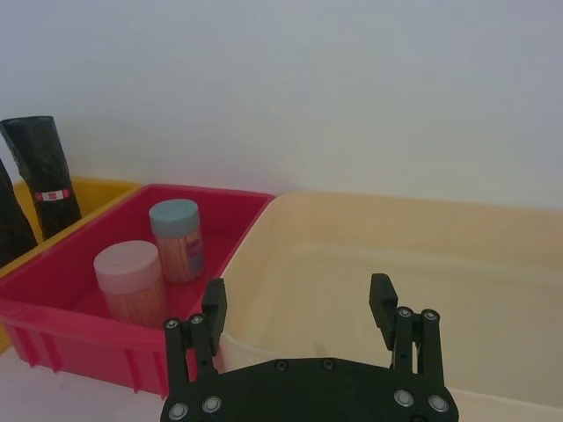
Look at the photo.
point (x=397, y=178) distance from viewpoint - 15.2 in
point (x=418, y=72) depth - 13.1 in
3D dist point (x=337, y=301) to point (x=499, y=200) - 8.1 in
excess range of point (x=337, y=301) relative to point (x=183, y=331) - 8.2 in
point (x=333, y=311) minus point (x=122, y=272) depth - 3.1 in
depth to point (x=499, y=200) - 14.5 in
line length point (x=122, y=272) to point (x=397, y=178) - 11.5 in
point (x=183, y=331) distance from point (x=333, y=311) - 8.7 in
